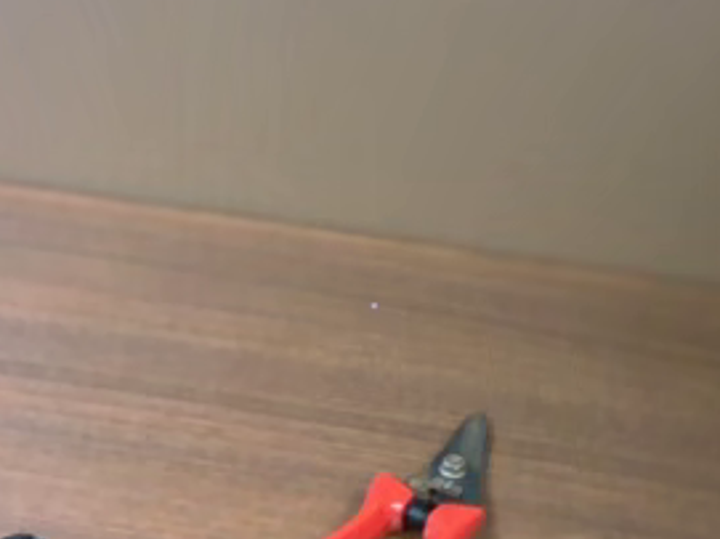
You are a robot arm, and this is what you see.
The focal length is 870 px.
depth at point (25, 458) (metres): 0.399
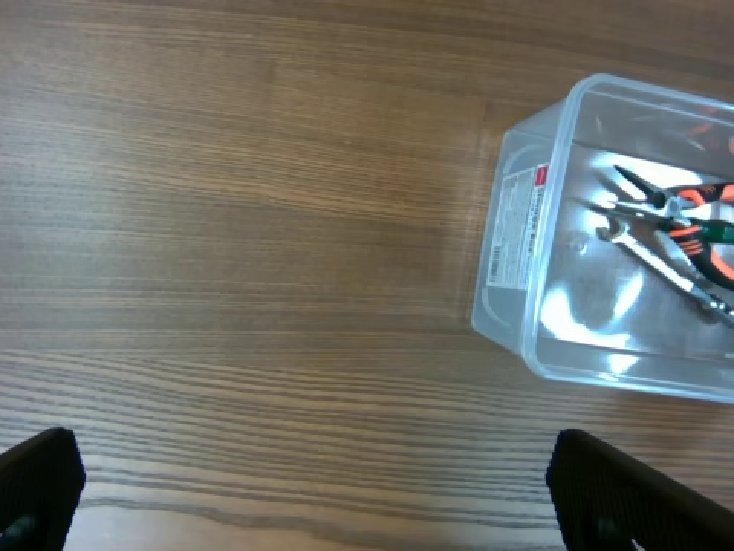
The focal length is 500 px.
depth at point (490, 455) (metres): 0.418
